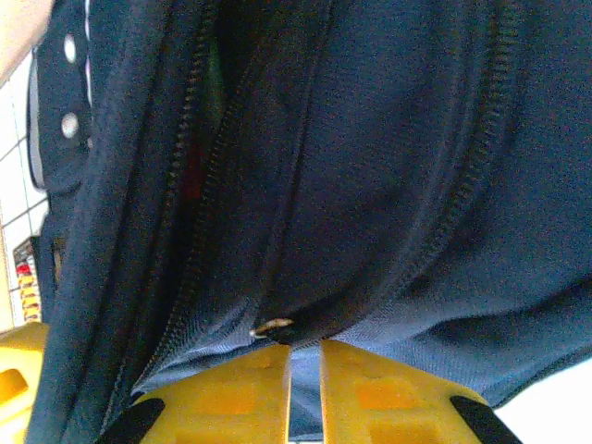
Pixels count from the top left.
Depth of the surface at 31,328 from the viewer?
approx. 14.2 cm
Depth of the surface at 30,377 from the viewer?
approx. 12.6 cm
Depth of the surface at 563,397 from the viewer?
approx. 16.7 cm
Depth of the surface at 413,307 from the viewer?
approx. 10.8 cm
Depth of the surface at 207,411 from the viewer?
approx. 6.4 cm
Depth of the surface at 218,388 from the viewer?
approx. 7.0 cm
